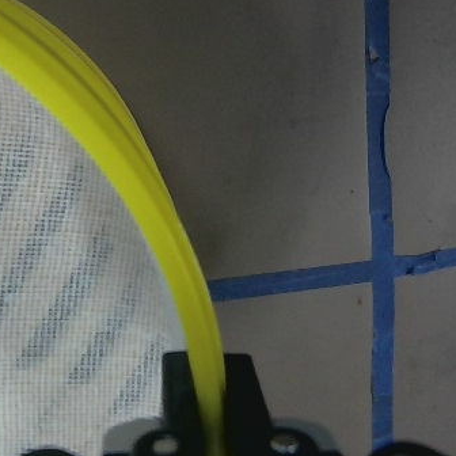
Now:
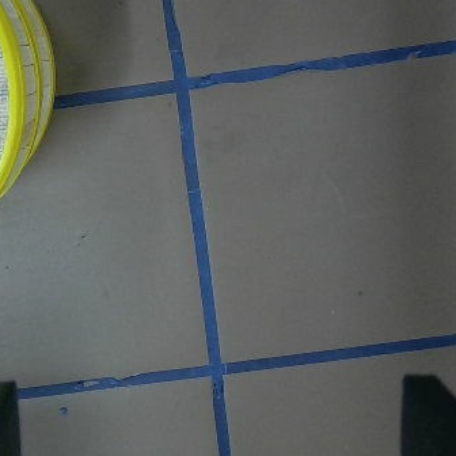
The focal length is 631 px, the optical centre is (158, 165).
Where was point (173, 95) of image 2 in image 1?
[366, 286]
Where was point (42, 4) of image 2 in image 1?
[151, 125]
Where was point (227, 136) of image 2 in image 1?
[448, 351]
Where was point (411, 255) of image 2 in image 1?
out of view
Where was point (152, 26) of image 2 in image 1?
[346, 169]
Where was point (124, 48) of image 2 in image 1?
[292, 205]
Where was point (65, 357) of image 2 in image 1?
out of view
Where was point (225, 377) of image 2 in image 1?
out of view
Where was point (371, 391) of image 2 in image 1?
out of view
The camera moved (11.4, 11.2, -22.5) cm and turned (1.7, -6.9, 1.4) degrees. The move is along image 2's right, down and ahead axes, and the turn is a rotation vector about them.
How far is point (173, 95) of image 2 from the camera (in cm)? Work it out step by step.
Match in image 1: (366, 286)
Lens distortion: small
With the camera's turn undone = (366, 286) rotated by (-1.7, 6.9, -1.4) degrees = (459, 306)
Shift in x = 459 - 173 = 286 px
Pixels from centre = 459 - 158 = 301 px
Depth = (focal length * move right - pixels from centre * move ahead) / shift = (631 * 11.4 - 301 * (-22.5)) / 286 = (7193.4 - (-6772.5)) / 286 = 13965.9 / 286 = 48.8 cm
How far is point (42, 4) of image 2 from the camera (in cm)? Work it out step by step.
Match in image 1: (151, 125)
Lens distortion: small
With the camera's turn undone = (151, 125) rotated by (-1.7, 6.9, -1.4) degrees = (226, 143)
Shift in x = 226 - 42 = 184 px
Pixels from centre = 226 - 158 = 68 px
Depth = (focal length * move right - pixels from centre * move ahead) / shift = (631 * 11.4 - 68 * (-22.5)) / 184 = (7193.4 - (-1530)) / 184 = 8723.4 / 184 = 47.4 cm
